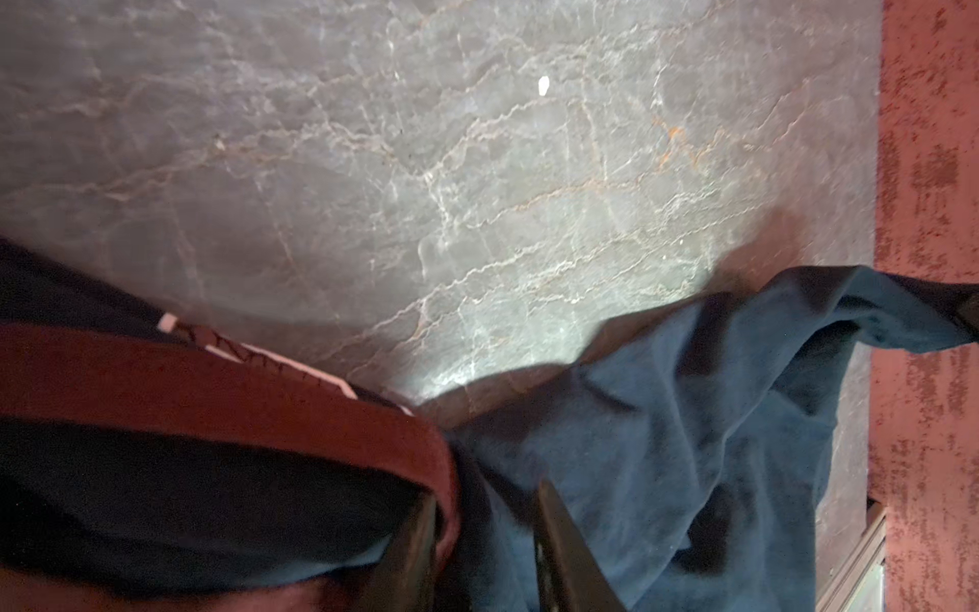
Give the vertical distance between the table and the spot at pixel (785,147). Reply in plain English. Its height is 0 millimetres.
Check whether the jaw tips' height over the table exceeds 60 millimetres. no
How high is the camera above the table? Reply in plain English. It's 125 millimetres up.
